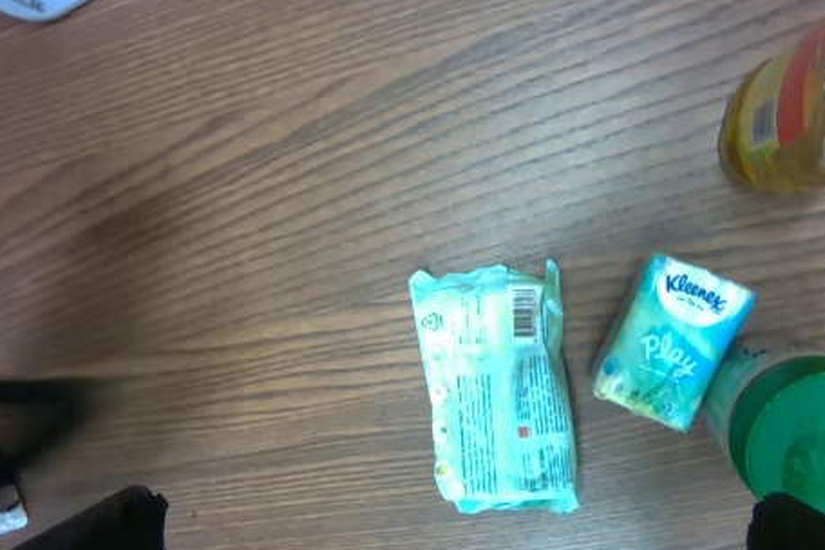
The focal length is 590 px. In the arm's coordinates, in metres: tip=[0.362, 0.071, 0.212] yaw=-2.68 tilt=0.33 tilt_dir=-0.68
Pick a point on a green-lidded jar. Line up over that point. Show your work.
Green-lidded jar: at (824, 433)
Spot straight below the gripper: (528, 326)
Error right in the picture: about 0.112 m
Error up in the picture: about -0.026 m
Picture right, in the arm's axes = (cos(yaw), sin(yaw)) = (cos(-2.68), sin(-2.68)) = (-0.895, -0.445)
Picture up, in the arm's axes = (-sin(yaw), cos(yaw)) = (0.445, -0.895)
Move = error right * picture right + error up * picture up = 0.112 * (-0.895, -0.445) + (-0.026) * (0.445, -0.895) = (-0.112, -0.027) m
Target = tip + move = (0.362, 0.071) + (-0.112, -0.027) = (0.250, 0.044) m
Length of the move = sqrt((-0.112)^2 + (-0.027)^2) = 0.115 m
Already lined up (within 0.02 m)? 0.115 >= 0.02, so no
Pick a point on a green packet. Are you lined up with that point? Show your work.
Green packet: at (489, 310)
Spot straight below the gripper: (528, 326)
Error right in the picture: about -0.020 m
Error up in the picture: about 0.008 m
Picture right, in the arm's axes = (cos(yaw), sin(yaw)) = (cos(-2.68), sin(-2.68)) = (-0.895, -0.445)
Picture up, in the arm's axes = (-sin(yaw), cos(yaw)) = (0.445, -0.895)
Move = error right * picture right + error up * picture up = -0.020 * (-0.895, -0.445) + 0.008 * (0.445, -0.895) = (0.021, 0.002) m
Target = tip + move = (0.362, 0.071) + (0.021, 0.002) = (0.383, 0.073) m
Length of the move = sqrt(0.021^2 + 0.002^2) = 0.021 m
Lined up (within 0.02 m)? 0.021 >= 0.02, so no
